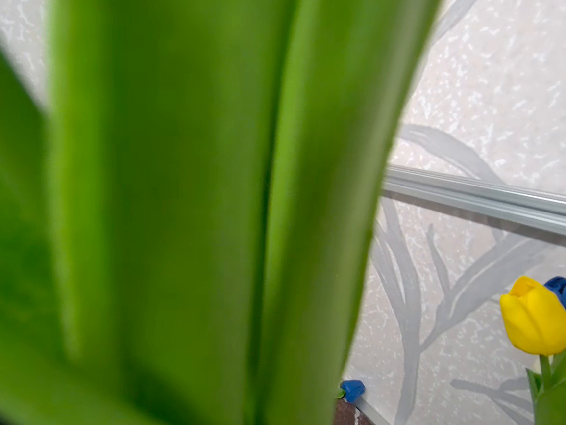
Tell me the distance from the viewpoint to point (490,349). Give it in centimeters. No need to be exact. 45 cm.
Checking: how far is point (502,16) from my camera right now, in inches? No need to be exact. 16 in.
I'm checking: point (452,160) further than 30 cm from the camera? Yes.
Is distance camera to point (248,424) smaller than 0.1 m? Yes.
